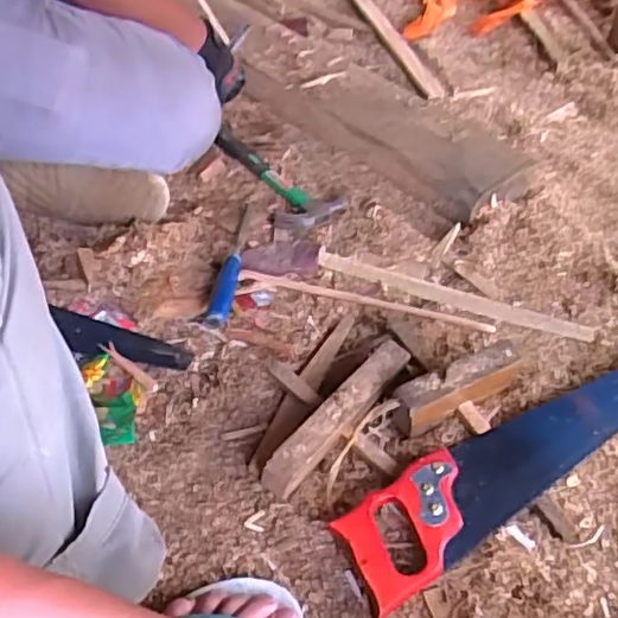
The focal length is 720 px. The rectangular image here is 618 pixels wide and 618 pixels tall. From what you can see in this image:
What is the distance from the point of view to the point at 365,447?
0.700 metres

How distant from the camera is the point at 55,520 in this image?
0.429m

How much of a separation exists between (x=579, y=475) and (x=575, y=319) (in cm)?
18.8

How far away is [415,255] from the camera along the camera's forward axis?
0.861m

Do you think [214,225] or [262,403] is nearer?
[262,403]

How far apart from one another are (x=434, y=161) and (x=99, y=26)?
0.447 meters

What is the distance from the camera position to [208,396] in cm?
74.9

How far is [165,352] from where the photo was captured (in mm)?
783

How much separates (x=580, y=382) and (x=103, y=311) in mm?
520

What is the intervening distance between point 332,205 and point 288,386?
0.290 metres

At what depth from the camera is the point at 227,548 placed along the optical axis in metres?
0.647

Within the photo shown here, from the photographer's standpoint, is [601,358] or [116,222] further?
[116,222]

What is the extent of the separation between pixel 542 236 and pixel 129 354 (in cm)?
50.5

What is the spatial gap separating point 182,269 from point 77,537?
0.461 meters

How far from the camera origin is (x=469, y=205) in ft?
2.937

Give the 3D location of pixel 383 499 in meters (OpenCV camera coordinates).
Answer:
(0.066, 0.172, 0.648)

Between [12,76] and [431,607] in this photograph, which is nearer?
[431,607]

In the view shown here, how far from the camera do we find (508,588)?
23.87 inches

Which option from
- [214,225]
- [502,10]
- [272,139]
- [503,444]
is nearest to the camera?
[503,444]

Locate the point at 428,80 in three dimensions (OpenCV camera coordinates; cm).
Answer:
(18.6, -35.8, 115.6)

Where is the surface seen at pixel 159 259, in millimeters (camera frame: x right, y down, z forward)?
(-181, -60, 863)

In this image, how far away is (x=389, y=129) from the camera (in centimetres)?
98.9

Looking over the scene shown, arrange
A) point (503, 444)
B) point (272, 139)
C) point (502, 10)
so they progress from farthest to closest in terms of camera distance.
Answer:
point (502, 10) > point (272, 139) > point (503, 444)
